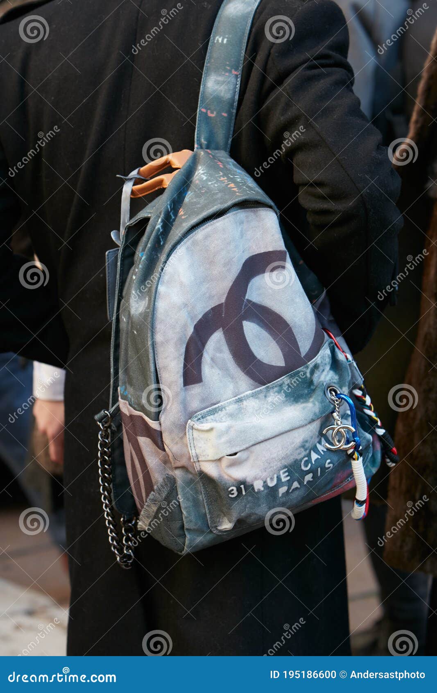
Q1. Wider than 0.07 metres? I mean the silver logo charm at (338, 428). Write 1 for yes and 0 for no.
A1. 0

Q2. What width must the gripper clear to close on the colorful woven rope cord at (377, 426)? In m, please. Round it.
A2. 0.01

Q3. What's the range from the camera to the silver logo charm at (338, 428)? In m, please. Round it.
A3. 1.03

Q4. Figure out the length of the silver logo charm at (338, 428). In m, please. Round it.
A4. 0.07

Q5. Taking depth into account, what's the distance between the colorful woven rope cord at (377, 426) and the silver logo charm at (338, 428)? In m, please. Round it.
A5. 0.09

